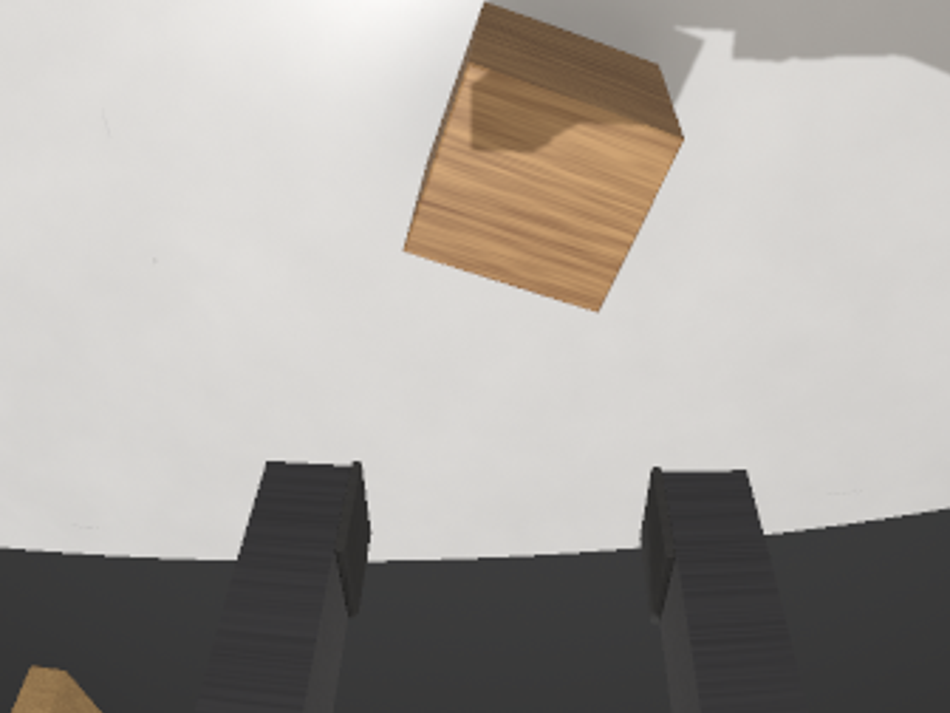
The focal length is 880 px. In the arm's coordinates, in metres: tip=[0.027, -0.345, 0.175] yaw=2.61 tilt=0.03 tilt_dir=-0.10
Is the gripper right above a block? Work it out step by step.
Block: pixel (544, 159)
Going straight down, the gripper lands at: (523, 181)
Offset right in the image ≈ 0.005 m
Offset up in the image ≈ 0.007 m
Image right, in the arm's axes = (cos(yaw), sin(yaw)) = (cos(2.61), sin(2.61)) = (-0.862, 0.507)
Image up, in the arm's axes = (-sin(yaw), cos(yaw)) = (-0.507, -0.862)
Move = offset right × image right + offset up × image up = 0.005 × (-0.862, 0.507) + 0.007 × (-0.507, -0.862) = (-0.008, -0.003) m
New position = tip + move = (0.027, -0.345) + (-0.008, -0.003) = (0.019, -0.348) m
Length of the move = √((-0.008)² + (-0.003)²) = 0.009 m
Lined up (within 0.02 m)? 0.009 < 0.02, so yes
